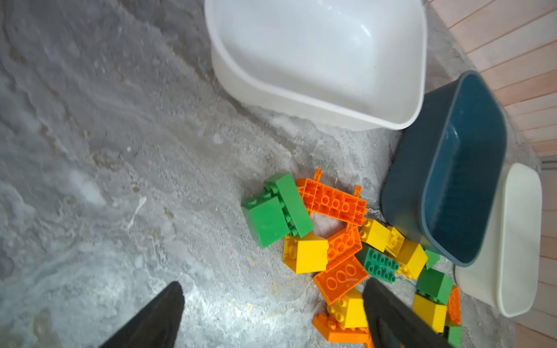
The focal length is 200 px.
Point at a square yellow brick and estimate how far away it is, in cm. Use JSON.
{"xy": [304, 256], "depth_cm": 20.6}
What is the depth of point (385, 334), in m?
0.079
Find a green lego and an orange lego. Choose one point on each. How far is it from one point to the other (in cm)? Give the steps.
Green lego: at (434, 285), depth ≈ 31.1 cm
Orange lego: at (335, 280), depth ≈ 24.0 cm
Difference in the image plane ≈ 18.6 cm
Depth difference = 31.1 - 24.0 = 7.1 cm
Straight-line distance = √(difference in the image plane² + depth difference²) = √(18.6² + 7.1²) = 19.9 cm
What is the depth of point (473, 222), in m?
0.302
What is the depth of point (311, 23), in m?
0.239
